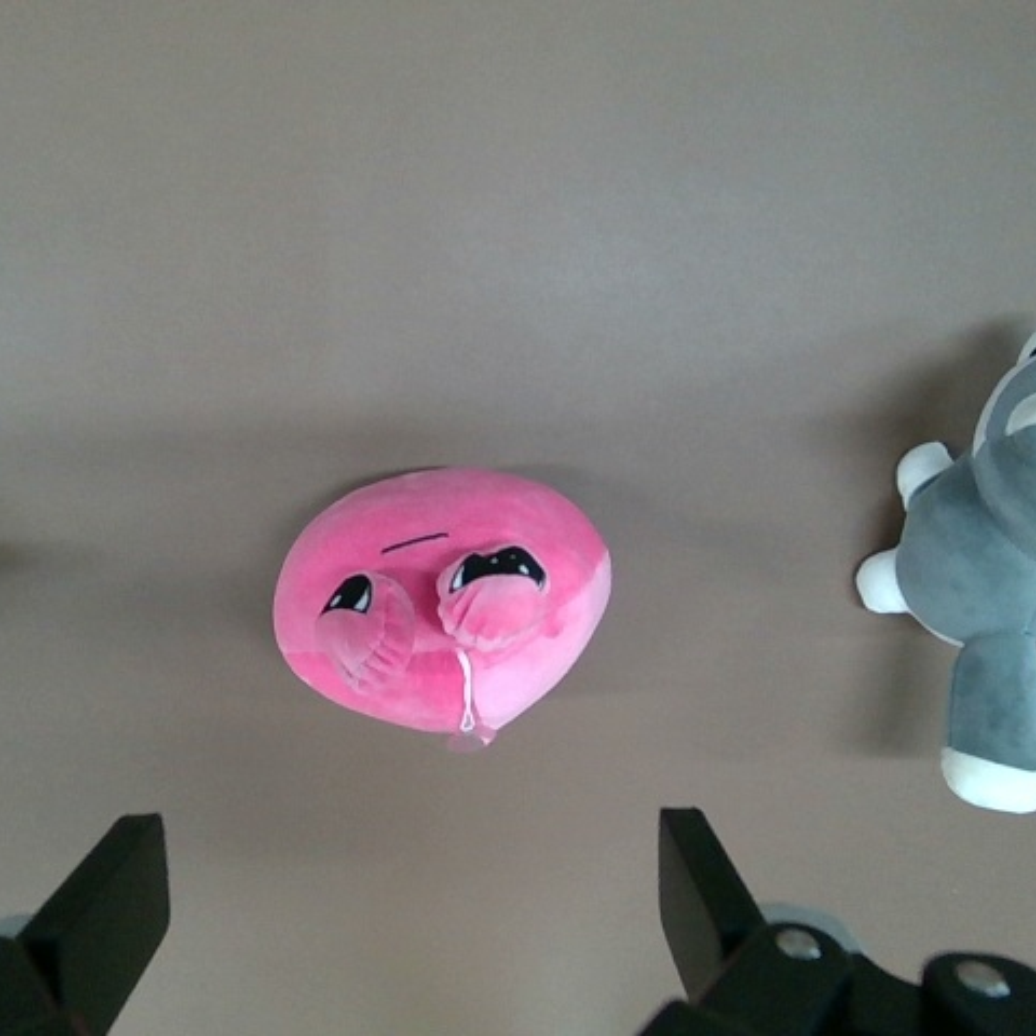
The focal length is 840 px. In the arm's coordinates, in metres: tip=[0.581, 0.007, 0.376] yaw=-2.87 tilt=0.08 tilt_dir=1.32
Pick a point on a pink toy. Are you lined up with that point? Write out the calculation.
Pink toy: at (443, 594)
Spot straight below the gripper: (459, 566)
Error right in the image ≈ -0.006 m
Error up in the image ≈ -0.011 m
Image right, in the arm's axes = (cos(yaw), sin(yaw)) = (cos(-2.87), sin(-2.87)) = (-0.963, -0.268)
Image up, in the arm's axes = (-sin(yaw), cos(yaw)) = (0.268, -0.963)
Move = error right * image right + error up * image up = -0.006 * (-0.963, -0.268) + (-0.011) * (0.268, -0.963) = (0.003, 0.012) m
Target = tip + move = (0.581, 0.007) + (0.003, 0.012) = (0.584, 0.019) m
Distance to move = sqrt(0.003^2 + 0.012^2) = 0.012 m
Lined up (within 0.02 m)? 0.012 < 0.02, so yes
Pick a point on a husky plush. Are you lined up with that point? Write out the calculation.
Husky plush: at (1017, 523)
Spot straight below the gripper: (459, 566)
Error right in the image ≈ 0.283 m
Error up in the image ≈ 0.007 m
Image right, in the arm's axes = (cos(yaw), sin(yaw)) = (cos(-2.87), sin(-2.87)) = (-0.963, -0.268)
Image up, in the arm's axes = (-sin(yaw), cos(yaw)) = (0.268, -0.963)
Move = error right * image right + error up * image up = 0.283 * (-0.963, -0.268) + 0.007 * (0.268, -0.963) = (-0.271, -0.083) m
Target = tip + move = (0.581, 0.007) + (-0.271, -0.083) = (0.310, -0.076) m
Distance to move = sqrt((-0.271)^2 + (-0.083)^2) = 0.283 m
Lined up (within 0.02 m)? 0.283 >= 0.02, so no
